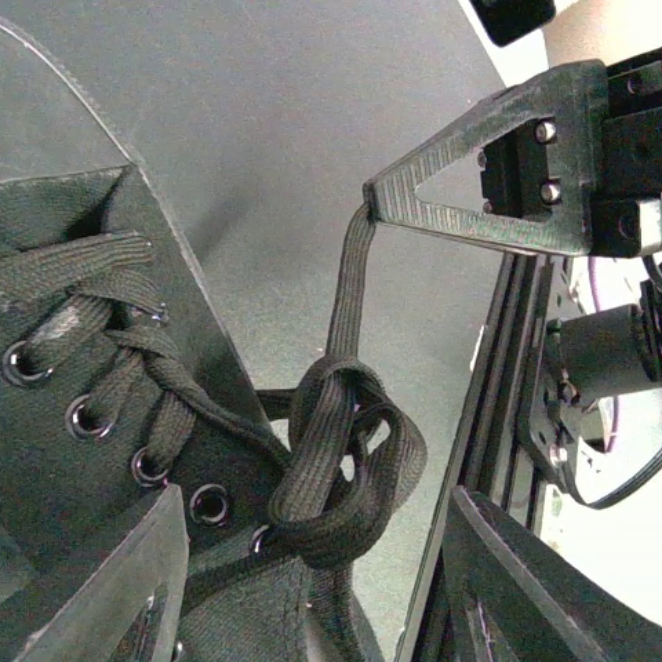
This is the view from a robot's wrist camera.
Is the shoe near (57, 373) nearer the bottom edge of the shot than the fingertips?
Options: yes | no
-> no
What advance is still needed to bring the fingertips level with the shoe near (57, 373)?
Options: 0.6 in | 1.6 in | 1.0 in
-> 1.0 in
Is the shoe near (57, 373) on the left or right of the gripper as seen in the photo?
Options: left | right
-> left
